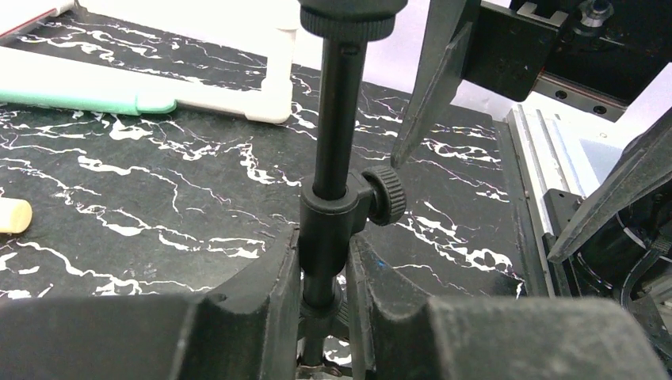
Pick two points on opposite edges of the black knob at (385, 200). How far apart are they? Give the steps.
Actual size ≈ 2.2 cm
Edge pixels: (380, 165), (389, 223)
Size in the image = sqrt((389 - 380)^2 + (223 - 165)^2) = 59 px
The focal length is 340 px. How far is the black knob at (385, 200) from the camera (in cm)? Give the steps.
Distance from the camera = focal length * actual size / size in the image = 340 * 2.2 / 59 = 12.7 cm
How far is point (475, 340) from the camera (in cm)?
3.1
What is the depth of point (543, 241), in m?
0.34
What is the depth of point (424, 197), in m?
0.36
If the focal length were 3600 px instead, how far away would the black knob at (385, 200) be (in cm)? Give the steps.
Distance from the camera = focal length * actual size / size in the image = 3600 * 2.2 / 59 = 134.2 cm
